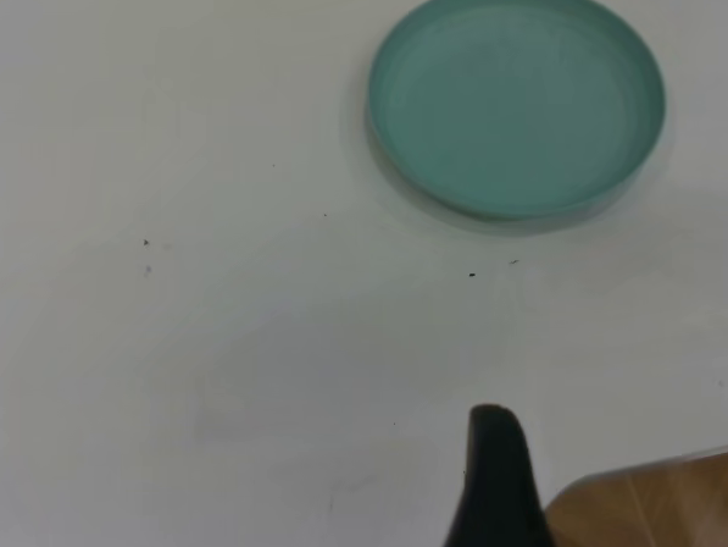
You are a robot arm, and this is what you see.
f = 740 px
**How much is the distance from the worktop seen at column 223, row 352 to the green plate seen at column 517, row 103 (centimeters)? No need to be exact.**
26 cm or so.

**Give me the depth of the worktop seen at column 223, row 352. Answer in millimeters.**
456 mm or so.

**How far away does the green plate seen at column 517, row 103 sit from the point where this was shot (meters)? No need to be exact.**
Close to 0.53 m.

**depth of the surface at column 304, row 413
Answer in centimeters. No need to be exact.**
About 44 cm from the camera.

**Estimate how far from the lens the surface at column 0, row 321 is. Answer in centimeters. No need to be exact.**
Estimated at 47 cm.

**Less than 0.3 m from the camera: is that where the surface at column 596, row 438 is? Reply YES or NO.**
NO

